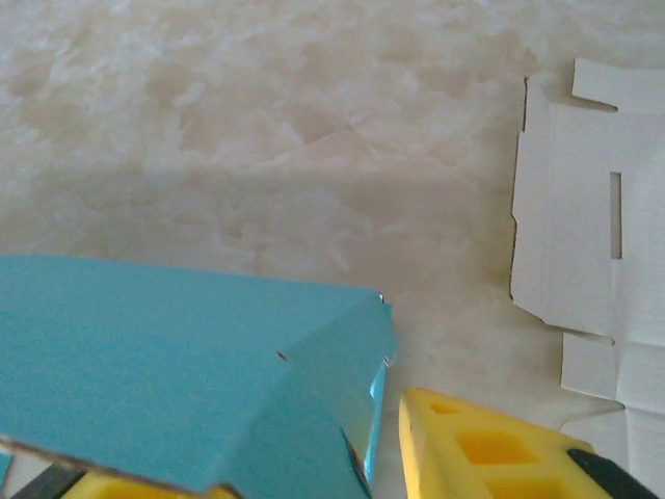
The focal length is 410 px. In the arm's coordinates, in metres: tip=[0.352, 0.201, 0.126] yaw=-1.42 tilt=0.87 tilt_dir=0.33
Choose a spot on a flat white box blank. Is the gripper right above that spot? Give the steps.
Flat white box blank: at (592, 260)
Going straight down, the gripper lands at: (382, 418)
Error right in the picture ≈ 0.110 m
Error up in the picture ≈ 0.073 m
Picture right, in the arm's axes = (cos(yaw), sin(yaw)) = (cos(-1.42), sin(-1.42)) = (0.150, -0.989)
Picture up, in the arm's axes = (-sin(yaw), cos(yaw)) = (0.989, 0.150)
Move = error right · picture right + error up · picture up = 0.110 · (0.150, -0.989) + 0.073 · (0.989, 0.150) = (0.089, -0.098) m
Target = tip + move = (0.352, 0.201) + (0.089, -0.098) = (0.441, 0.103) m
Distance to move = √(0.089² + (-0.098)²) = 0.132 m
Lined up (within 0.02 m)? 0.132 ≥ 0.02, so no
